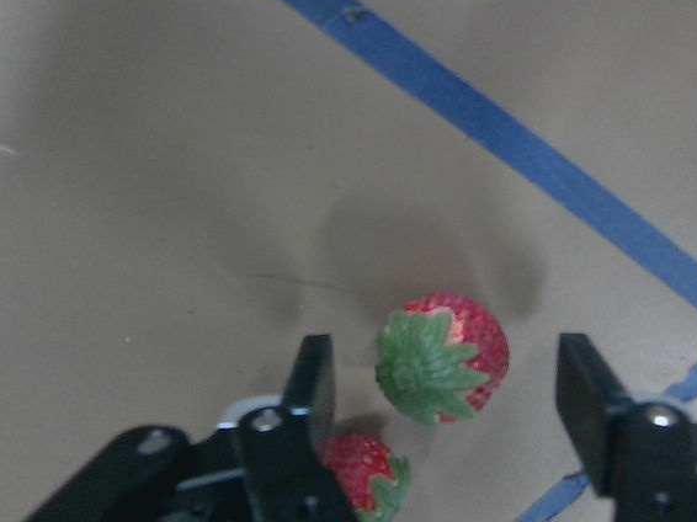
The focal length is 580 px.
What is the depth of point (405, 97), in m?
0.13
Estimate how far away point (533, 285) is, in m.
0.15
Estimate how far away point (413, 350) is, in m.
0.14
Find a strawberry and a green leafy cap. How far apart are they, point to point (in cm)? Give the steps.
Strawberry: at (441, 346), depth ~ 13.3 cm
Green leafy cap: at (423, 373), depth ~ 13.3 cm
Offset across the image ~ 0.8 cm
Depth offset = 13.3 - 13.3 = 0.0 cm
Total distance = sqrt(offset across the image**2 + depth offset**2) = sqrt(0.8**2 + 0.0**2) = 0.8 cm
